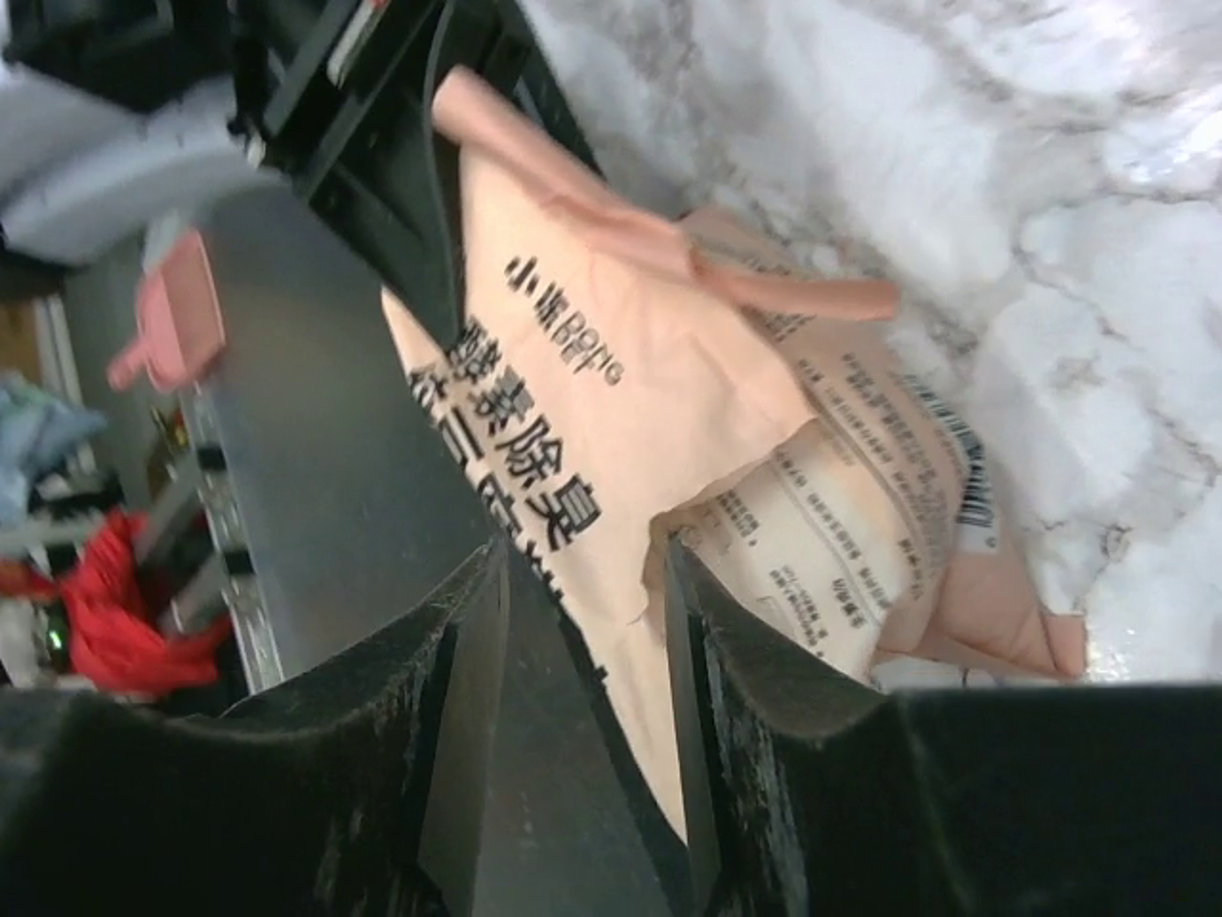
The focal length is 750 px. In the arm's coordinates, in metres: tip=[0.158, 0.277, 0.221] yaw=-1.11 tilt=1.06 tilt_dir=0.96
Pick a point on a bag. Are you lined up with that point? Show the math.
Bag: at (608, 390)
Spot straight below the gripper: (829, 522)
Gap right in the picture ≈ -0.065 m
Gap up in the picture ≈ 0.044 m
Picture right, in the arm's axes = (cos(yaw), sin(yaw)) = (cos(-1.11), sin(-1.11)) = (0.445, -0.896)
Picture up, in the arm's axes = (-sin(yaw), cos(yaw)) = (0.896, 0.445)
Move = gap right · picture right + gap up · picture up = -0.065 · (0.445, -0.896) + 0.044 · (0.896, 0.445) = (0.010, 0.078) m
New position = tip + move = (0.158, 0.277) + (0.010, 0.078) = (0.168, 0.355) m
Length of the move = √(0.010² + 0.078²) = 0.079 m
Lined up (within 0.02 m)? 0.079 ≥ 0.02, so no
